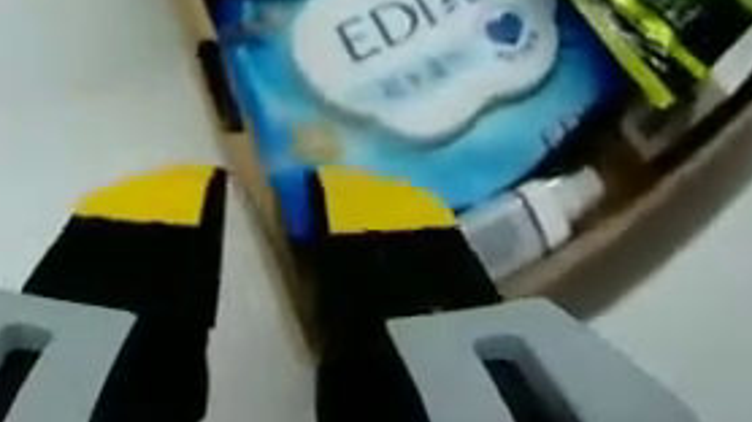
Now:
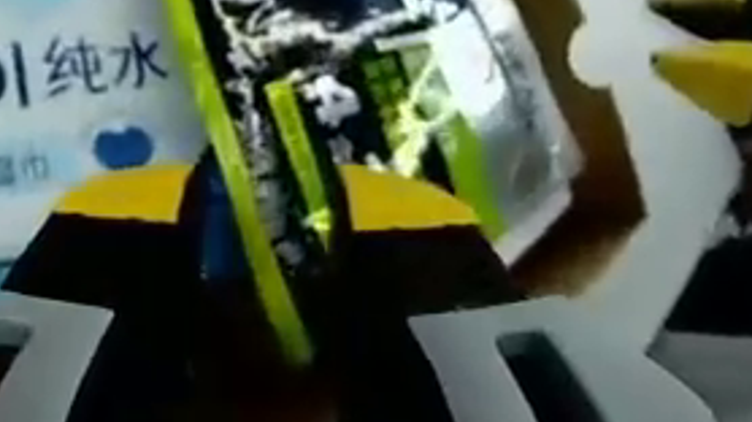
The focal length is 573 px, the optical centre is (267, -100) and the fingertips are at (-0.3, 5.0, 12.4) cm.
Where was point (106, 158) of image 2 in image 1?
[497, 37]
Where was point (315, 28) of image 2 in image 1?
out of view
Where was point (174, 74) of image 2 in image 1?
out of view
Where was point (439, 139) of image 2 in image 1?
out of view
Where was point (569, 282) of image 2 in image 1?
out of view
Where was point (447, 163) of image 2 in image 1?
out of view
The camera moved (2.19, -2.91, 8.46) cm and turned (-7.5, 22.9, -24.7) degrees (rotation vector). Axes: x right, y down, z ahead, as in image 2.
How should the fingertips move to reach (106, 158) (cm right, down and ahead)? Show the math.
Same point in image 1: (497, 37)
Lens distortion: significant, but it mostly cancels in the depth
Without the rotation = (497, 37) rotated by (7.5, -22.9, 24.7) degrees = (205, -15)
Disparity in y = -15 - 158 = -173 px
Pixels from centre = -15 - (-100) = 85 px
Depth = (focal length * move down - pixels from centre * move ahead) / disparity = (573 * (-2.91) - 85 * 8.46) / (-173) = (-1667.43 - 719.1) / (-173) = -2386.53 / (-173) = 13.8 cm
Right of the camera ≈ -4.3 cm
Down from the camera ≈ 6.9 cm
From the fingertips = (right, down, depth) - fingertips = (-4.3, 6.9, 13.8) - (-0.3, 5.0, 12.4) = (-4.0, 1.9, 1.4) cm
Between the fingers? no
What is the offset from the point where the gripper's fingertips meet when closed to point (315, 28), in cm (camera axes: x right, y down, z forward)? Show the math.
Same point in image 1: out of view, so can't triangulate
Depth by eye ≈ 16.7 cm
Right of the camera = (x - centre x) * depth / focal length = (315 - 267) * 16.7 / 573 = 1.4 cm
Down from the camera = (y - centre y) * depth / focal length = (28 - (-100)) * 16.7 / 573 = 3.7 cm
From the fingertips = (right, down, depth) - fingertips = (1.4, 3.7, 16.7) - (-0.3, 5.0, 12.4) = (1.7, -1.3, 4.3) cm
Between the fingers? no
